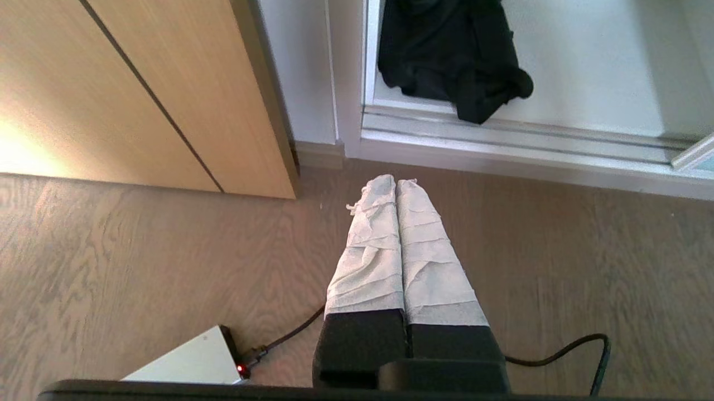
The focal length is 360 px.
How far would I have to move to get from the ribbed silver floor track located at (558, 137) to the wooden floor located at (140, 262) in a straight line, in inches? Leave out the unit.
34.9
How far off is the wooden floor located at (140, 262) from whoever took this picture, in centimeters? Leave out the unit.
69.6
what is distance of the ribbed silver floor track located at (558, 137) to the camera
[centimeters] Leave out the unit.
75.9
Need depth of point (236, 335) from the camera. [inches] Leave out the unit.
25.4
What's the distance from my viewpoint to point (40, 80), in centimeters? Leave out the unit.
46.5
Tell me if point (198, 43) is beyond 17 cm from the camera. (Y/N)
Y
